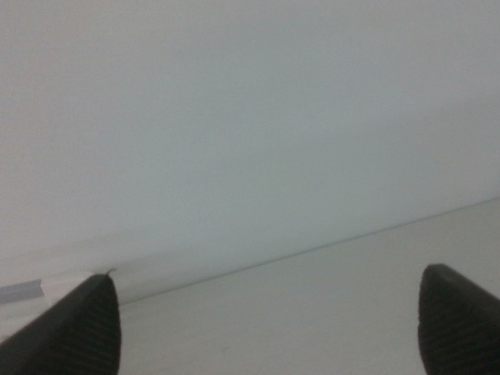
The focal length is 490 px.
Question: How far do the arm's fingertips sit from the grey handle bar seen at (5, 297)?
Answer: 18 inches

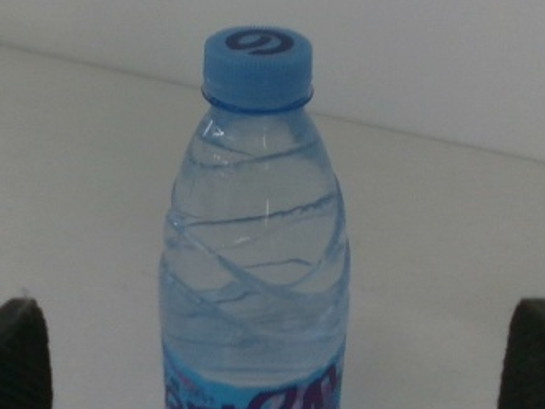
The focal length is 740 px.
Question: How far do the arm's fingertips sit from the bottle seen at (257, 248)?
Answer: 4 inches

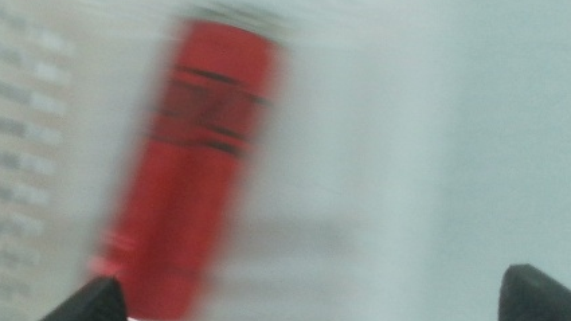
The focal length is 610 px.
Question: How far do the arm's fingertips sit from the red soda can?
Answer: 6 inches

